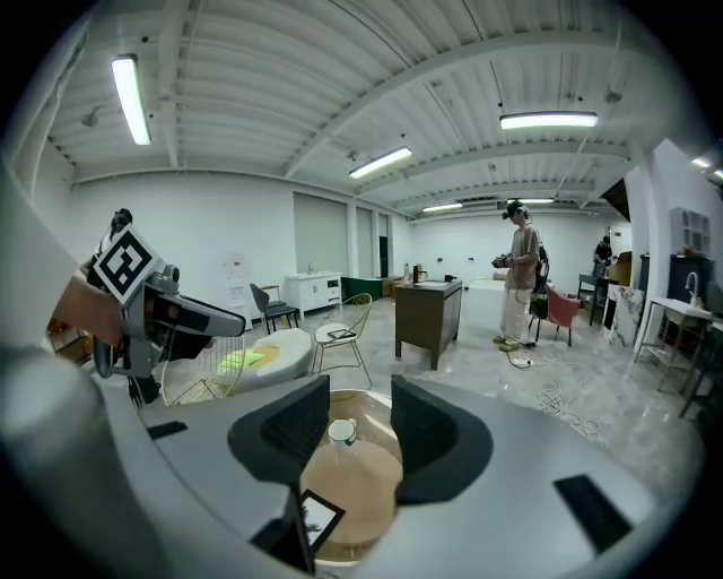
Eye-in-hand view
Question: Quick one: depth of the spot at [330, 208]?
Answer: 12.4ft from the camera.

Question: Find a white cup and give the pixel. If it isn't there, say "N/A".
Answer: [339, 431]

Question: From the spot at [417, 164], how far is the spot at [381, 143]?
Answer: Straight line: 3.3ft.

